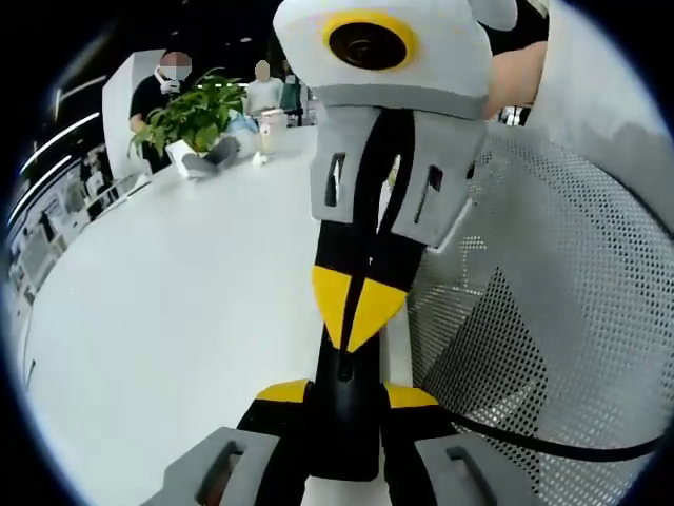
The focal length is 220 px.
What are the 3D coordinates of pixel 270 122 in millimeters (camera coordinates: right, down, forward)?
(-209, -397, 464)

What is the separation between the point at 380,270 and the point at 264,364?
0.336ft

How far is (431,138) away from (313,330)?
0.462 feet

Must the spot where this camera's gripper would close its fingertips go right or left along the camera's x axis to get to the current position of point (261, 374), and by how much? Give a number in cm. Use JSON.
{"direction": "left", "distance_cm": 5.6}

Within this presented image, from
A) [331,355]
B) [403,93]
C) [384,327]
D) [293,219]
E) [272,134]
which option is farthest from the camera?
[272,134]

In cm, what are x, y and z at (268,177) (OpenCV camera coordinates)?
(-16.7, -19.6, 40.6)

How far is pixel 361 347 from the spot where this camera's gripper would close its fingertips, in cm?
1.2

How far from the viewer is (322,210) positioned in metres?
0.102

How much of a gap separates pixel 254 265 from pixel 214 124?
52.5 cm

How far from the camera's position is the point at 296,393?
0.084 metres

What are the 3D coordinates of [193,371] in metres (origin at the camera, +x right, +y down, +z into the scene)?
(-0.116, 0.073, 0.124)

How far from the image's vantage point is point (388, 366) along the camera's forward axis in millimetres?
136

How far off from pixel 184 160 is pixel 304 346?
55.0 cm

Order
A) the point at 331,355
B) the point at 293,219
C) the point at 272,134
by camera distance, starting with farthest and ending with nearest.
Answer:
the point at 272,134, the point at 293,219, the point at 331,355

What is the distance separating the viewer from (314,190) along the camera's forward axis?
0.103m

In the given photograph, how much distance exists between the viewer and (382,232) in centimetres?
9.8

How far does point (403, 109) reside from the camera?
0.257ft

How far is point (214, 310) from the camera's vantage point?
167 mm

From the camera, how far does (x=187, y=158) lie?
38.2 cm

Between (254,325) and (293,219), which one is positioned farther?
(293,219)

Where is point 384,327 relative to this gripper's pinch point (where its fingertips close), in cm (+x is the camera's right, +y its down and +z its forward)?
(2.9, -1.1, 3.4)

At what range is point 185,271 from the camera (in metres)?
0.202

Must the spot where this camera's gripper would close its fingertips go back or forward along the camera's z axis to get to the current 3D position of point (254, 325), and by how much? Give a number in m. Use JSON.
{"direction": "forward", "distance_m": 0.035}

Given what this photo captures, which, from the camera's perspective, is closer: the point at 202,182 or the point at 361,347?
the point at 361,347

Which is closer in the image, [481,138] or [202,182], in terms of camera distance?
[481,138]

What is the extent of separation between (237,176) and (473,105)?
19.99 inches

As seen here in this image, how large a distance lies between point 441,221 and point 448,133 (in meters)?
0.040
